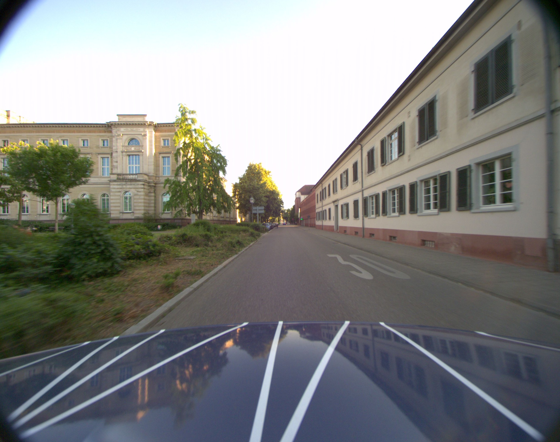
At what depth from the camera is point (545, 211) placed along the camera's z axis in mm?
5021

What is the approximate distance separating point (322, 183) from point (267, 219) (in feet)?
142

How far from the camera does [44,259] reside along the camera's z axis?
418cm

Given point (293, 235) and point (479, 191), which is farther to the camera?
point (293, 235)

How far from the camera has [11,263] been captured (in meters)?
3.67

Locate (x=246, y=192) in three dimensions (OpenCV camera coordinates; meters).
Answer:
(-6.60, -5.91, 37.91)

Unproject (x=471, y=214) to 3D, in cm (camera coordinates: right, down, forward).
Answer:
(677, -31, 697)

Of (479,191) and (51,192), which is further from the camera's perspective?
(51,192)

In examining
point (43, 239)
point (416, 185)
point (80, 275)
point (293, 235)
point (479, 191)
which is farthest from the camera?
point (293, 235)

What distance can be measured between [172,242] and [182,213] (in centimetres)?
2617

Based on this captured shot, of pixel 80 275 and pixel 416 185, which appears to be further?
pixel 416 185

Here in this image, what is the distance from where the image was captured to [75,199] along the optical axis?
100 feet

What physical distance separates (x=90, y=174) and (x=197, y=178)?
15284 mm

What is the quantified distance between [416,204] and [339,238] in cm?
847

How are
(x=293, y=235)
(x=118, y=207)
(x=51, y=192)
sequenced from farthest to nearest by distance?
1. (x=118, y=207)
2. (x=293, y=235)
3. (x=51, y=192)

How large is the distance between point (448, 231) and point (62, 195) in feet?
77.8

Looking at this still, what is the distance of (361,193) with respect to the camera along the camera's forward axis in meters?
16.8

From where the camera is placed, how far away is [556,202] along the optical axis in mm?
4807

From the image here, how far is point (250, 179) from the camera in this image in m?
38.8

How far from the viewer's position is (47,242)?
5890 mm

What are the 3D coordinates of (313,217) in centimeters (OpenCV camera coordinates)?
(852, -149, 5146)

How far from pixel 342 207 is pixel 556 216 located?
17.1 meters

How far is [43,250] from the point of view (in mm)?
4731
